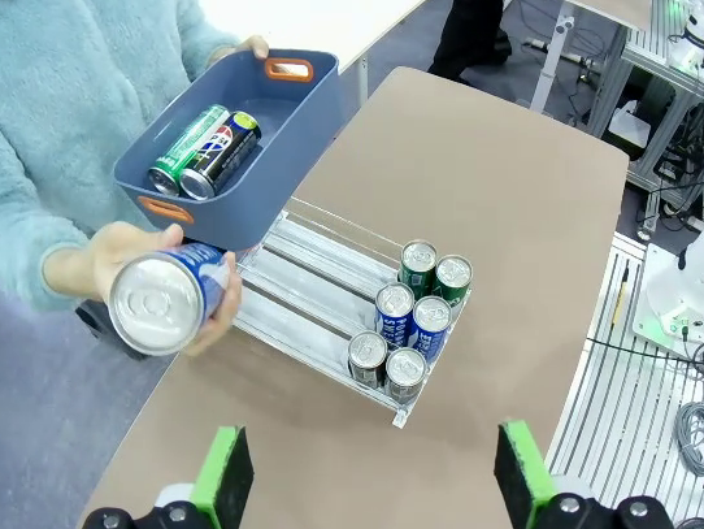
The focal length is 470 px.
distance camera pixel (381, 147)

93.5 cm

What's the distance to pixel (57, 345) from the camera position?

169.2 cm

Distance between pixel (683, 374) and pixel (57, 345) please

215.4 cm

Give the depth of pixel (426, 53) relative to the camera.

258.4 cm

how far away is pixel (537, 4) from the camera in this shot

290.9 cm

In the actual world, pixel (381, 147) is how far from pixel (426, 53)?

197.8 cm

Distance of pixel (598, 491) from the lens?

70.3 cm

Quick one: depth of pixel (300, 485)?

62.3 cm

